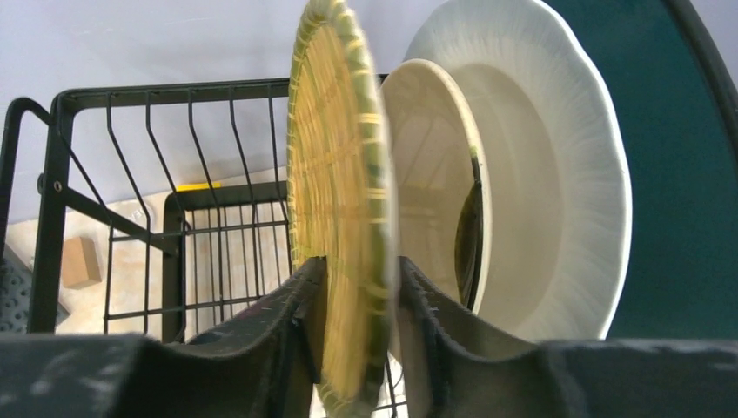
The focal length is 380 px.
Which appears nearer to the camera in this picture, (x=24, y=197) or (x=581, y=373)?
(x=581, y=373)

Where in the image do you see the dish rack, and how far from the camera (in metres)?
(174, 89), 0.222 metres

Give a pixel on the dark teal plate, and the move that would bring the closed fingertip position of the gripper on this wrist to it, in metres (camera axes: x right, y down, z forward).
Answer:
(679, 174), offset (0.086, -0.030, -0.050)

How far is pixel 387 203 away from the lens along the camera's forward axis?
4.03 inches

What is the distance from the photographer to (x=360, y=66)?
0.109 meters

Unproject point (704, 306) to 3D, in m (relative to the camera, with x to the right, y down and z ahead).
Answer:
(0.085, 0.024, 0.095)

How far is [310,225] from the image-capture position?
8.67 inches

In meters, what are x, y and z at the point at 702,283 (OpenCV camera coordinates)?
(0.085, 0.018, 0.095)

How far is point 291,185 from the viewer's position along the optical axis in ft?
0.830

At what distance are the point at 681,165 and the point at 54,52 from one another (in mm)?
346

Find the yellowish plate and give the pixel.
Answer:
(339, 174)

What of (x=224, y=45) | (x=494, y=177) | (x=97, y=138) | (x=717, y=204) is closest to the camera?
(x=717, y=204)

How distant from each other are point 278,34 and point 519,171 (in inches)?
9.35

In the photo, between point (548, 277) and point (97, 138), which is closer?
point (548, 277)

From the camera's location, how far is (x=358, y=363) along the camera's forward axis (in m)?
0.121

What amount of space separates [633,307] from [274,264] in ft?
1.225

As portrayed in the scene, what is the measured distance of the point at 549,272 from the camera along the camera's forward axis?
4.95 inches

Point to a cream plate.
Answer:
(431, 174)

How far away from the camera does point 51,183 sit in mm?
203

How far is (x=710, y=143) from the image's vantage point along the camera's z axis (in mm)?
92

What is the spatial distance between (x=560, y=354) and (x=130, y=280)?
483 millimetres
